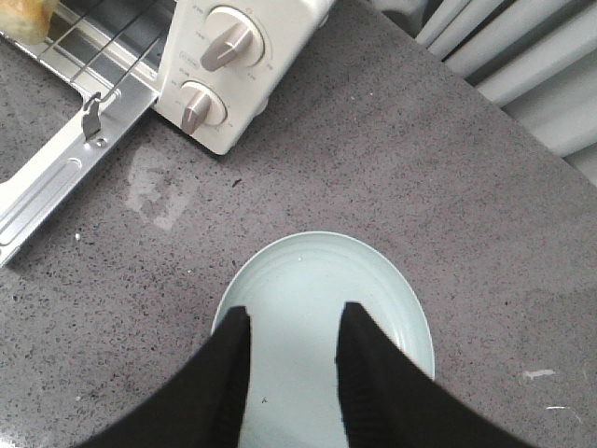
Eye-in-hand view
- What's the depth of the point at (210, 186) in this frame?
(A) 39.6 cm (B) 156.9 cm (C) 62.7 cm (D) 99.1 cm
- (A)
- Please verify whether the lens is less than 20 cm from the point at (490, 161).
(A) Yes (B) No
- (B)
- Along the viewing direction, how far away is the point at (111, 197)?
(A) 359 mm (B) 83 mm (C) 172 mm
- (A)
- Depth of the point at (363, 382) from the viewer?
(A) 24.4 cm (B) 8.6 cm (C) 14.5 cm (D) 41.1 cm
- (B)
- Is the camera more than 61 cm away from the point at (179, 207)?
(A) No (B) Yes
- (A)
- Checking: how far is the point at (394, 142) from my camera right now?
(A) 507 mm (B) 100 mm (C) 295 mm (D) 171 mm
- (A)
